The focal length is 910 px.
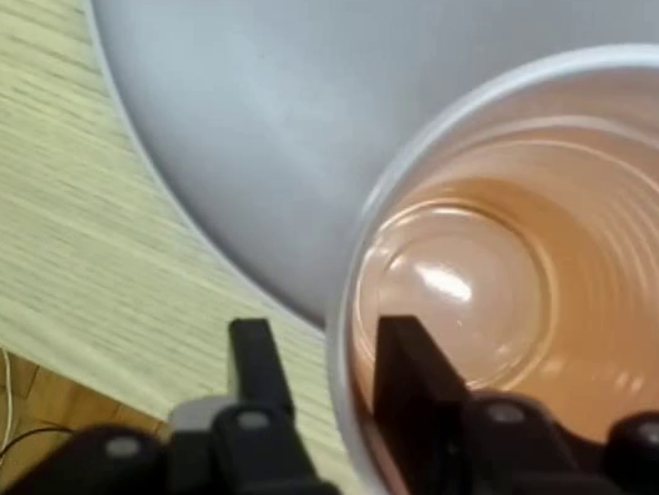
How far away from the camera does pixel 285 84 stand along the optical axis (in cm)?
26.0

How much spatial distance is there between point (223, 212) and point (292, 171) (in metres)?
0.023

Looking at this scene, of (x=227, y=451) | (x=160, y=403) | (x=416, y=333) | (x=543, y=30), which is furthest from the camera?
(x=160, y=403)

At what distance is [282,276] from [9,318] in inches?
3.66

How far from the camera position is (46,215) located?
27.7 centimetres

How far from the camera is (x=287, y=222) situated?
0.267 metres

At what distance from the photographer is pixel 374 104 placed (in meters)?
0.262

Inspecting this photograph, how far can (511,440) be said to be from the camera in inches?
4.98

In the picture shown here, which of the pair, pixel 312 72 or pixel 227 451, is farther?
pixel 312 72

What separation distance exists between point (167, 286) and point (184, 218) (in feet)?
0.094

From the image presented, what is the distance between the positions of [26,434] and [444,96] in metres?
0.928

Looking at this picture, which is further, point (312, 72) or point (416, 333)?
point (312, 72)

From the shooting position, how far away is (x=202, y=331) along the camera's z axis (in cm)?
28.3

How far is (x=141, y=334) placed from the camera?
0.936 feet

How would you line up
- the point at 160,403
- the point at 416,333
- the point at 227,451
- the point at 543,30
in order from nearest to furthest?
the point at 227,451 → the point at 416,333 → the point at 543,30 → the point at 160,403

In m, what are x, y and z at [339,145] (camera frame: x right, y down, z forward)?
(0.002, -0.029, 0.264)

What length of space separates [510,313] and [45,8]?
0.513ft

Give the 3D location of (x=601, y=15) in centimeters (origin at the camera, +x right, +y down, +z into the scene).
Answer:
(6.7, -5.9, 25.4)

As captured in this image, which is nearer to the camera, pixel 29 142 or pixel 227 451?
pixel 227 451

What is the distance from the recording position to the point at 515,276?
25.1 cm

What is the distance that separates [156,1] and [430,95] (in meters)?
0.080

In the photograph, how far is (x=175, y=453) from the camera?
0.411ft

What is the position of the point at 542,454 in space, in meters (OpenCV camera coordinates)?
(0.027, 0.027, 0.123)
